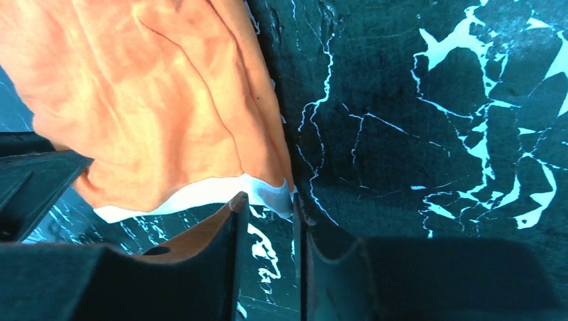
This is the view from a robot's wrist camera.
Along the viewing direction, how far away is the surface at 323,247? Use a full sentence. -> The z-distance from the camera to the surface at 323,247 is 7.5 cm.
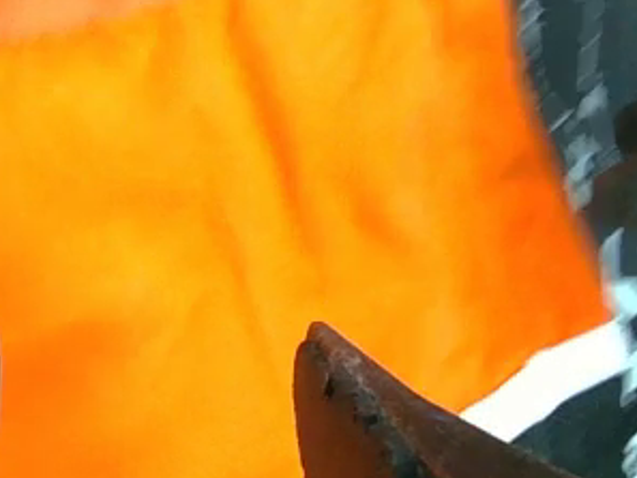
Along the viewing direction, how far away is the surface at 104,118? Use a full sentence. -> The z-distance from the camera to the surface at 104,118 is 19.9 cm.
